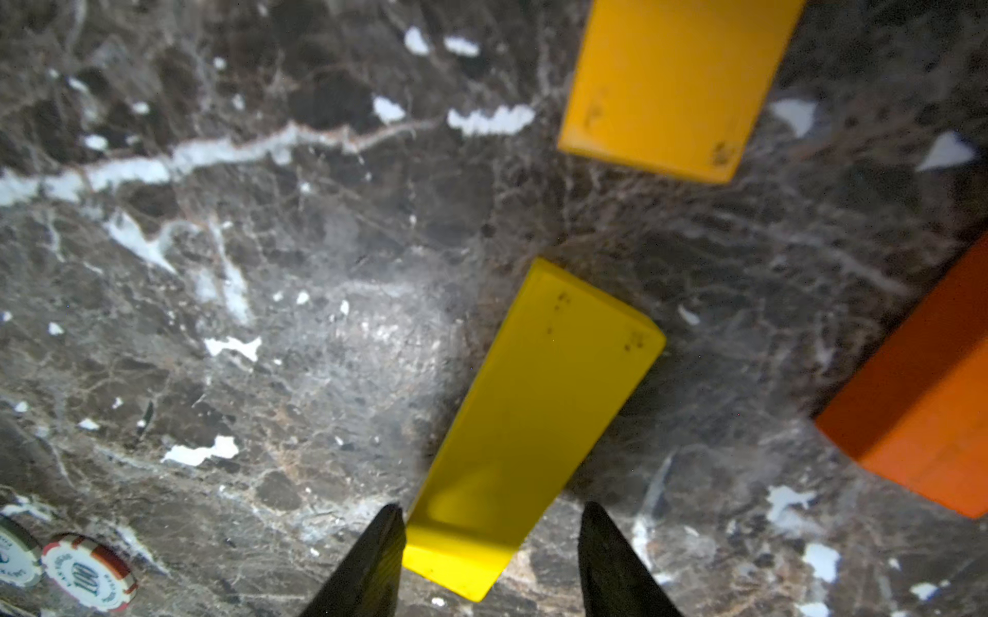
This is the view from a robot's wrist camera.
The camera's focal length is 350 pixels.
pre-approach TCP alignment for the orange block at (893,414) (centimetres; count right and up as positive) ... +8, +4
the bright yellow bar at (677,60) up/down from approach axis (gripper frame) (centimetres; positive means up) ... +10
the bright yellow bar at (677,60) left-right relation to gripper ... right
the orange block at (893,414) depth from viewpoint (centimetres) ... 7
